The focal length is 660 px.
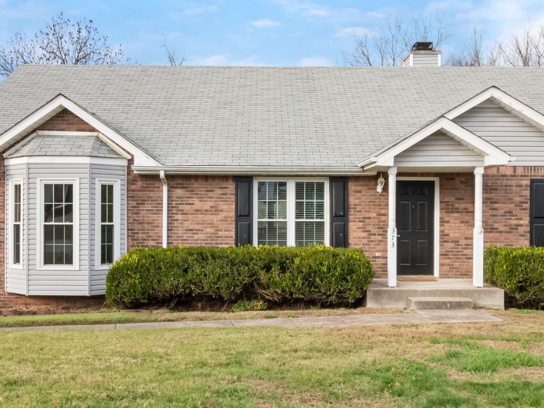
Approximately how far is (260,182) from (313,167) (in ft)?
4.01

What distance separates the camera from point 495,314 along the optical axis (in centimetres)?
1151

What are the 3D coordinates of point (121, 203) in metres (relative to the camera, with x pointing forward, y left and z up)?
(13.78, 3.09, 0.03)

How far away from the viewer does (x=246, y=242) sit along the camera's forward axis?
13.8 meters

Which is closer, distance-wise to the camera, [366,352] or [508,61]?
[366,352]

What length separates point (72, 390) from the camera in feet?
19.7

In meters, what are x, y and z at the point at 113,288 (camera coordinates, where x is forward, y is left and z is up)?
(12.71, 2.99, -1.60)

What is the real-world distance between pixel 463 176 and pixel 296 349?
7.54m

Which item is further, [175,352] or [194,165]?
[194,165]

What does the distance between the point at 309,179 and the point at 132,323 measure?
4970 mm

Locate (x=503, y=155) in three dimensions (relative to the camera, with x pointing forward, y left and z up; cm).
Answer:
(1218, -437, 92)

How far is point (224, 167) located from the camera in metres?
13.6

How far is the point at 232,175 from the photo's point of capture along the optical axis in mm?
13907

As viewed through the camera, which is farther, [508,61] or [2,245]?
[508,61]

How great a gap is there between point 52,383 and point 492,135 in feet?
34.8

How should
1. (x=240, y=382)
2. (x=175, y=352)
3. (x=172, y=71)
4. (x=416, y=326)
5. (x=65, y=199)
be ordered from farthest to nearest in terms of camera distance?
(x=172, y=71) > (x=65, y=199) > (x=416, y=326) > (x=175, y=352) > (x=240, y=382)

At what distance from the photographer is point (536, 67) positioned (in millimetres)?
18705

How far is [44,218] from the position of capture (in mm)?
13233

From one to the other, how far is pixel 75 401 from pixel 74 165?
26.9 feet

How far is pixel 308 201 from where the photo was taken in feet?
46.1

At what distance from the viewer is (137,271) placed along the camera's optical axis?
41.5ft

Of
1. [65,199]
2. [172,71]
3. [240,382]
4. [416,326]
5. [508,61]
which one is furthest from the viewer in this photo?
[508,61]

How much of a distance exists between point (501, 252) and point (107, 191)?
8.02 m
